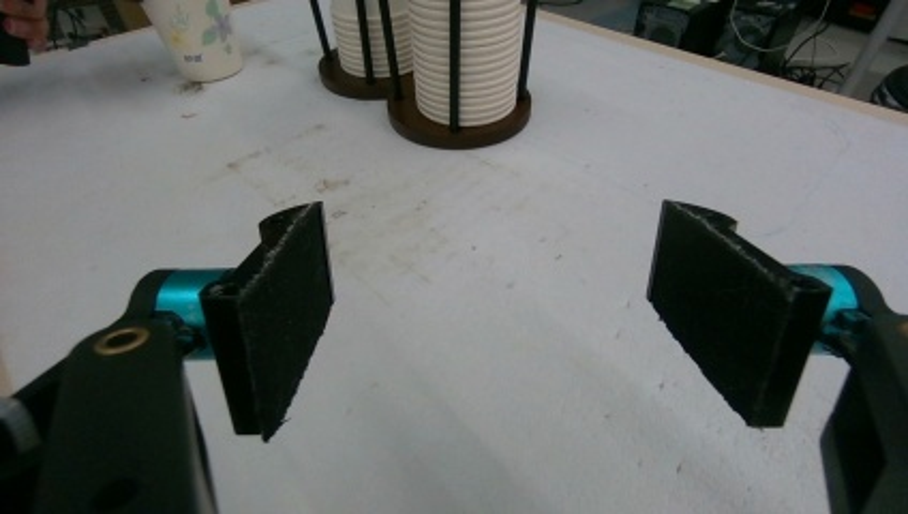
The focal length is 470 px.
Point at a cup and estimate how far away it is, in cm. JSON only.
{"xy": [198, 37], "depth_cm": 38.2}
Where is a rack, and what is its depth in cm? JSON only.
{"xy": [459, 138], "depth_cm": 31.2}
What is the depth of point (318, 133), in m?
0.34
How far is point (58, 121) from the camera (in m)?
0.36
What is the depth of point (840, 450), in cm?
6.9
